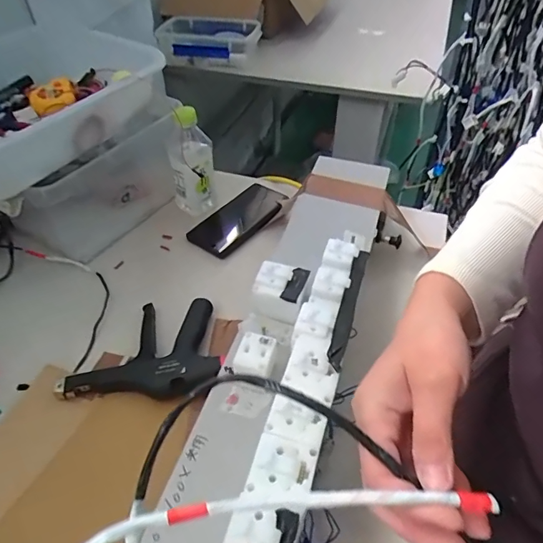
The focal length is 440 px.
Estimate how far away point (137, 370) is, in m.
0.49
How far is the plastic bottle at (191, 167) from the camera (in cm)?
65.8
